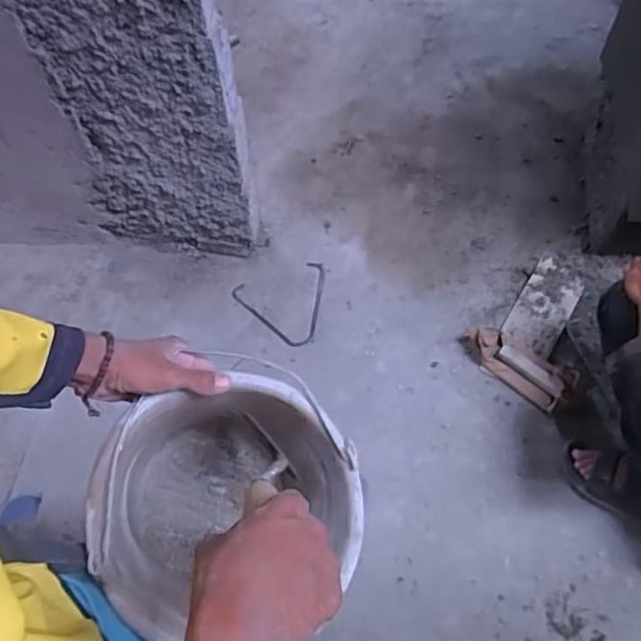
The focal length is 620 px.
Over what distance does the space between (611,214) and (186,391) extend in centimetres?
126.5

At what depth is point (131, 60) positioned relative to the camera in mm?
1082

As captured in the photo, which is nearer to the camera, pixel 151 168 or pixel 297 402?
pixel 297 402

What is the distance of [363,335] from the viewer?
140.6 cm

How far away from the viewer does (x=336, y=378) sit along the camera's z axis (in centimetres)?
136.3

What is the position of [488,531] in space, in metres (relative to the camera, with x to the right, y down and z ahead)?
(0.312, 0.393, 1.185)

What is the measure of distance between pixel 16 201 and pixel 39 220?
0.07 metres

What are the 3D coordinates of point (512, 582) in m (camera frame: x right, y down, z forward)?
(0.340, 0.467, 1.138)

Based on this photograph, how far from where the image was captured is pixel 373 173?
64.70 inches

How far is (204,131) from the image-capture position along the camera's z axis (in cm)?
120.4

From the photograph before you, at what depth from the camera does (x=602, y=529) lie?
3.848ft

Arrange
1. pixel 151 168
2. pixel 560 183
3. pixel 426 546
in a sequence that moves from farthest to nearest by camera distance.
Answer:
pixel 560 183 > pixel 151 168 > pixel 426 546

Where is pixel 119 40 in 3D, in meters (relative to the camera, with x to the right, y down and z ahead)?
(-0.349, -0.486, 1.050)

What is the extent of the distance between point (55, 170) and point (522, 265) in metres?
1.08

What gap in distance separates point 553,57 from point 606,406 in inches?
44.03

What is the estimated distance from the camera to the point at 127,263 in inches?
60.31

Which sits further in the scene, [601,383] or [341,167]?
[341,167]

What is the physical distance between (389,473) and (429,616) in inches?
10.39

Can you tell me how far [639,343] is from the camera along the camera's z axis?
95.8 centimetres

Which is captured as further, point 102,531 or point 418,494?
point 418,494

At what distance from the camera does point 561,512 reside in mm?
1193

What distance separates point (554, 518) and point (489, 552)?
141 mm

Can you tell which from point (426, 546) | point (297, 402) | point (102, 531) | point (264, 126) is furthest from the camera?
point (264, 126)
